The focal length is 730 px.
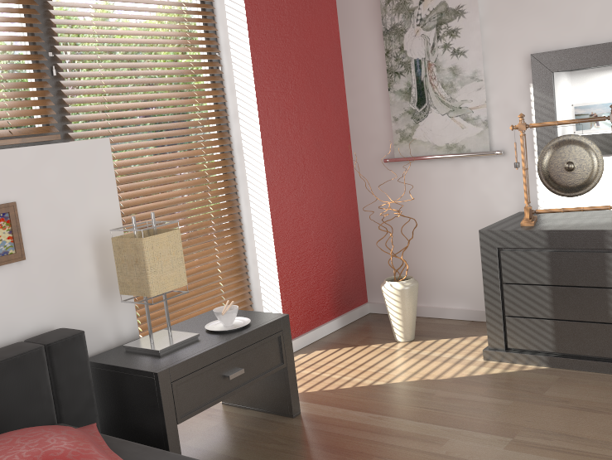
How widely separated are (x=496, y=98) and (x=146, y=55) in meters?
1.73

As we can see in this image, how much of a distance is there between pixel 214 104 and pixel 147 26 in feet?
1.82

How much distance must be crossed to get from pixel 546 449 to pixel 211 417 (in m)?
1.36

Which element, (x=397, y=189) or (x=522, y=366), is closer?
(x=522, y=366)

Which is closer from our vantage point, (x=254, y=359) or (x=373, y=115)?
(x=254, y=359)

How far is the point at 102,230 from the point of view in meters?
2.77

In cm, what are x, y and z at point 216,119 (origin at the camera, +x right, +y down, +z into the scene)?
(-45, -55, 367)

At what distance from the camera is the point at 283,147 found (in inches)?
149

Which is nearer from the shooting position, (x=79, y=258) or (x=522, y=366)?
(x=79, y=258)

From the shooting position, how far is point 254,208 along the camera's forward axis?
3760 millimetres

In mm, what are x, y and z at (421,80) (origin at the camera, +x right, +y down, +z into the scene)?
(616, -798, 3928)

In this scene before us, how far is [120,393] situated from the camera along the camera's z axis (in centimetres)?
255

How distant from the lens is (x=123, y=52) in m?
3.27

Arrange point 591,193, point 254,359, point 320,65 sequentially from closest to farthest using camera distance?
point 254,359 → point 591,193 → point 320,65

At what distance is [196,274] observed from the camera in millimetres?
3565

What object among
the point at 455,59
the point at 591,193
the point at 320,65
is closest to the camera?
the point at 591,193

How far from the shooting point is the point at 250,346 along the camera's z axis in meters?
2.77

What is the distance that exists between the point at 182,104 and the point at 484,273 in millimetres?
1604

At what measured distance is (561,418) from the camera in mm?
2687

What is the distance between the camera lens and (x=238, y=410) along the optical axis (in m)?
3.12

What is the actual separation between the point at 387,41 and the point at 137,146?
61.1 inches

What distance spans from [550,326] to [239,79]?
6.16ft

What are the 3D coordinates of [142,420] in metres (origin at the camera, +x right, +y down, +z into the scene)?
(-0.56, 0.65, 2.50)
